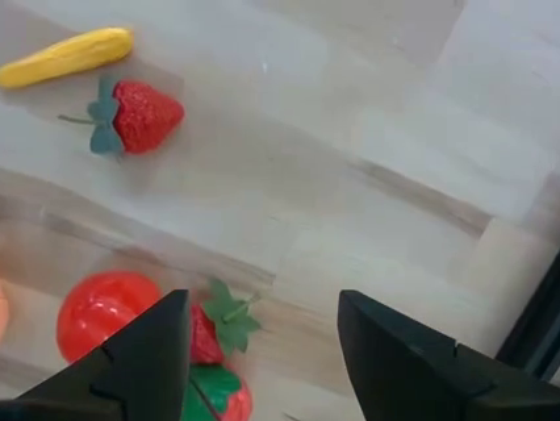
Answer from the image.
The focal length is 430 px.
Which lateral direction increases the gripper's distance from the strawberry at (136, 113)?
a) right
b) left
a

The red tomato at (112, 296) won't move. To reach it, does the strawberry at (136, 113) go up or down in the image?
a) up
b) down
b

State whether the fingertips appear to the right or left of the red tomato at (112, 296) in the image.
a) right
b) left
a

